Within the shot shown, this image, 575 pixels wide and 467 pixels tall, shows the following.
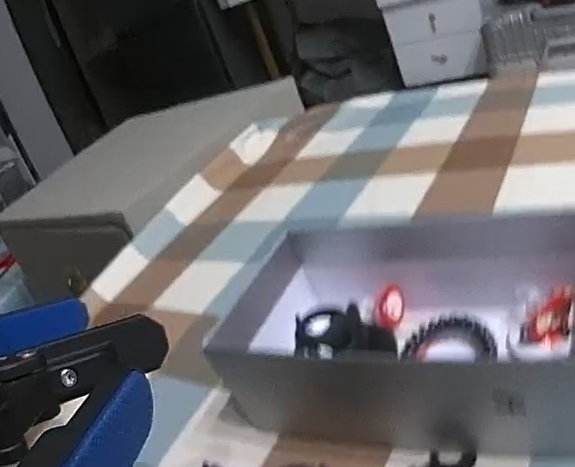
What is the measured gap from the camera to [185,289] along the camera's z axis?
1.438 ft

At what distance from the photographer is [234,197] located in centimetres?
57.0

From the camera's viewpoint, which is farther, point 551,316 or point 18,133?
point 18,133

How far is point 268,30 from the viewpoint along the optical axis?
2.045m

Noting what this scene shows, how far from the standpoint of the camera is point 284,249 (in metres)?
0.308

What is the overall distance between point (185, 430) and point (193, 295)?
0.483ft

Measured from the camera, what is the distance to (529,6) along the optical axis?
1276 millimetres

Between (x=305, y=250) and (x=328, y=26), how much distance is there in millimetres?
1953

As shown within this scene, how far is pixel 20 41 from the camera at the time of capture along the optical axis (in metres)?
2.580

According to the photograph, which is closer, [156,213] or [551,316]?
[551,316]

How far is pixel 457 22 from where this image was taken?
1588mm

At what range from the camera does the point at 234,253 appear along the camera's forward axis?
0.461 metres

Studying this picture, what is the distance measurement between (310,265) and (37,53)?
2.839 metres

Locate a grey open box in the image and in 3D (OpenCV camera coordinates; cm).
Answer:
[407,397], at (4.6, 6.5, 20.0)

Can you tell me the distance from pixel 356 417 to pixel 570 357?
0.331 feet

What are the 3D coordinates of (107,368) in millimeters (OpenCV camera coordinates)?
(-56, 41, 153)

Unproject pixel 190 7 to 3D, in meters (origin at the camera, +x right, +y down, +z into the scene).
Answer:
(-0.405, -0.882, 1.951)

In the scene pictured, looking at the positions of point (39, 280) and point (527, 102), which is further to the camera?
point (39, 280)
